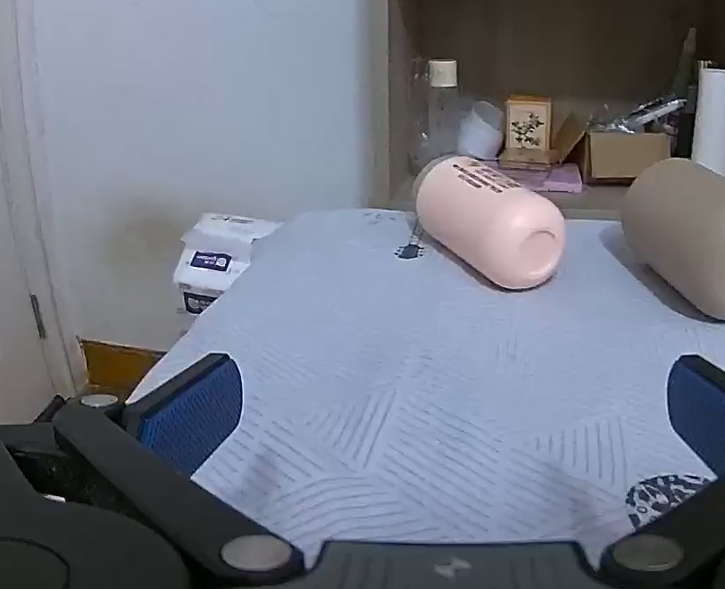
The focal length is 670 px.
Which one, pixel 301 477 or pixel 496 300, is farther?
pixel 496 300

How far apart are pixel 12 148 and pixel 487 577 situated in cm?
144.2

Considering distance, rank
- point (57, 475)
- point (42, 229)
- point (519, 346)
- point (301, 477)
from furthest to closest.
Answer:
1. point (42, 229)
2. point (519, 346)
3. point (301, 477)
4. point (57, 475)

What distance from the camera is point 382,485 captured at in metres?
0.246

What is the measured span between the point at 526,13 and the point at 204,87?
61.5cm

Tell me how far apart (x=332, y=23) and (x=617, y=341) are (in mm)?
920

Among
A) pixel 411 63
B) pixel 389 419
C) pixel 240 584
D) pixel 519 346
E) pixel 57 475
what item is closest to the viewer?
pixel 240 584

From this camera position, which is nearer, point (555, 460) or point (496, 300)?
point (555, 460)

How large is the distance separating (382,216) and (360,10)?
2.247ft

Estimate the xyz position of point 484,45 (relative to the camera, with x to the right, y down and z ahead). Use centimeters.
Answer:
(18.6, -38.5, 97.3)

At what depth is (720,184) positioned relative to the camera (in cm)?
34.7

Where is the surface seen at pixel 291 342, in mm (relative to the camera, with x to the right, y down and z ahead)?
(-38, 25, 352)

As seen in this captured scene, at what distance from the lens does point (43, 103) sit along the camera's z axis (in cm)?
128.7

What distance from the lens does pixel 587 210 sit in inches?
31.08

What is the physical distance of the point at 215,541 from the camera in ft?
0.224

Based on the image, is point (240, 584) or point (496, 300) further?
point (496, 300)

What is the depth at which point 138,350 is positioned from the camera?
1.499 m

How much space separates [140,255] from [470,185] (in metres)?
1.122

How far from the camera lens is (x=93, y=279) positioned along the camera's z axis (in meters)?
1.445

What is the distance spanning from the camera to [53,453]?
89mm

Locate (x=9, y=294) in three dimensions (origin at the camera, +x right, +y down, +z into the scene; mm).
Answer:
(-762, 24, 1295)

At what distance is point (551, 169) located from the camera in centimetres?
86.4

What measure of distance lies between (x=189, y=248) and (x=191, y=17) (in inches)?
18.26
